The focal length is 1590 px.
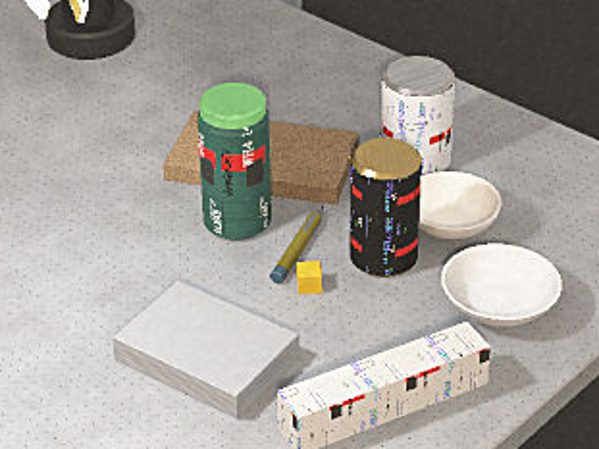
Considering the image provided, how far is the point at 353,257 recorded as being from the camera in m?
1.530

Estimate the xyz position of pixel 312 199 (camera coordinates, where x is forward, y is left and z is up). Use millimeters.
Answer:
(1621, -14, 26)

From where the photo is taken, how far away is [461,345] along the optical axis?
4.527ft

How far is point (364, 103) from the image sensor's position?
177.0cm

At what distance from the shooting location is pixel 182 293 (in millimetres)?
1465

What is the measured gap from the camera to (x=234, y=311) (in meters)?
1.445

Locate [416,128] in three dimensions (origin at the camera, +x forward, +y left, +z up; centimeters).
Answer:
(160.8, -11.9, 9.7)

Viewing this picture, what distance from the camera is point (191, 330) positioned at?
1.424 m

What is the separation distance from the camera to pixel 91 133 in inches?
67.98

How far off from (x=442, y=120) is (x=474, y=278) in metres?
0.189

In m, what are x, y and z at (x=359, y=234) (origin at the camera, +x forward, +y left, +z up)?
(1.504, -0.056, -0.009)

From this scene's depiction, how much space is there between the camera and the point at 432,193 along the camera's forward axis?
161.1 cm

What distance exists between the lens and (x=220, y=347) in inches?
55.34
